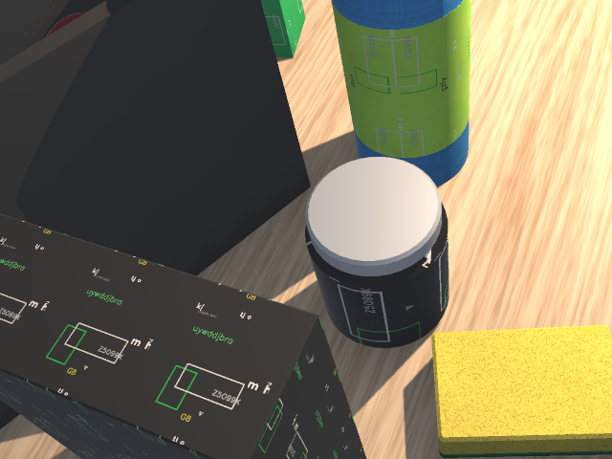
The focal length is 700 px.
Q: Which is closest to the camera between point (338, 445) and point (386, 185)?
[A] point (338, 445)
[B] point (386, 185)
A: A
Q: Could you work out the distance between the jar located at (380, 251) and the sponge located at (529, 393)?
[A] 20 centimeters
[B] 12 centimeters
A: B
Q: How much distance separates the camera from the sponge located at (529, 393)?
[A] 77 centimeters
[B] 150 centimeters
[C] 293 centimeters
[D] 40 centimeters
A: D
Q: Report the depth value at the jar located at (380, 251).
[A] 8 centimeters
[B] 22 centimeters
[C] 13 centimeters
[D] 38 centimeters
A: D
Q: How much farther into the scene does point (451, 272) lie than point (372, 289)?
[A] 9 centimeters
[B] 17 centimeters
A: A
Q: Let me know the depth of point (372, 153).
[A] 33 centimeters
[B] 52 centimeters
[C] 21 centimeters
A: B
